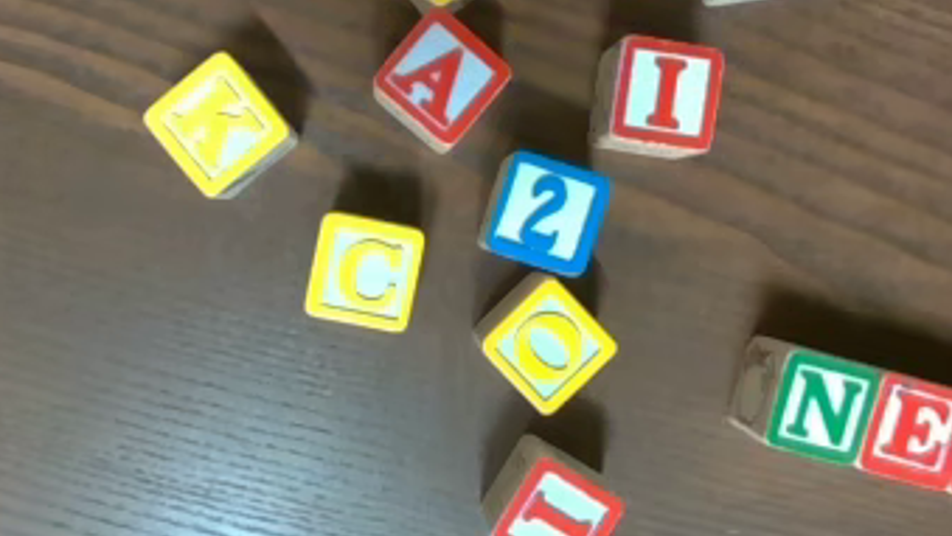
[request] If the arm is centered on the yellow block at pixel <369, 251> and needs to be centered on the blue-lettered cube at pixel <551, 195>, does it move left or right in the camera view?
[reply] Right
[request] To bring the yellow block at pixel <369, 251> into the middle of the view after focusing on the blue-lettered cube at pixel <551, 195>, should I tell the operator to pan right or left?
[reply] Left
